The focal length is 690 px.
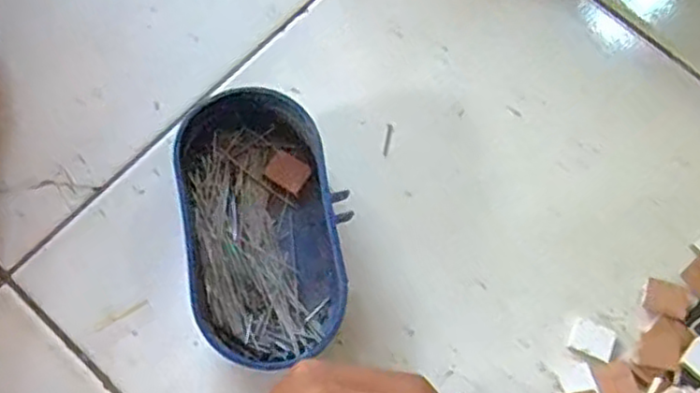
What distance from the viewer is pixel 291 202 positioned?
419 millimetres

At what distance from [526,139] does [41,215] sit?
30.3 centimetres

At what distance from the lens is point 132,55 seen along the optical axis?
45.1cm

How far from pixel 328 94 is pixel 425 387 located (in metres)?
0.21

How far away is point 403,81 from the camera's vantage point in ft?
1.49

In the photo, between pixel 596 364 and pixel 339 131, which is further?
pixel 339 131

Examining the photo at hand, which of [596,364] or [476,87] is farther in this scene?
[476,87]

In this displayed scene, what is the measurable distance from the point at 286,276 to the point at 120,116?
0.488ft

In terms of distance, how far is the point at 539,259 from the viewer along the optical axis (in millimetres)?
424

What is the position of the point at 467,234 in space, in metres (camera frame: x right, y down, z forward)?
(0.073, 0.024, 0.429)

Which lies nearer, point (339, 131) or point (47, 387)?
point (47, 387)

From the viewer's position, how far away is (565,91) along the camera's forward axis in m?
0.45

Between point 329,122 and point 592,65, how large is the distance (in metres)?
0.17

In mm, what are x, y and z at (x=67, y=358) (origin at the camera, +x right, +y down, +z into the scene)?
(-160, 92, 392)

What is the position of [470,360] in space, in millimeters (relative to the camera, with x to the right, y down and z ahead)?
(70, 96, 404)

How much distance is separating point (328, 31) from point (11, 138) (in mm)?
211

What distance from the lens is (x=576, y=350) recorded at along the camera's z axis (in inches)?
15.88

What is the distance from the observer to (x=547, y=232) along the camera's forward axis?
0.43m

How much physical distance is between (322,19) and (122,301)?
0.737 ft

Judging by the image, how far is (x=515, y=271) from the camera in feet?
1.39

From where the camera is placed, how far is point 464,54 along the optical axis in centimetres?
45.6
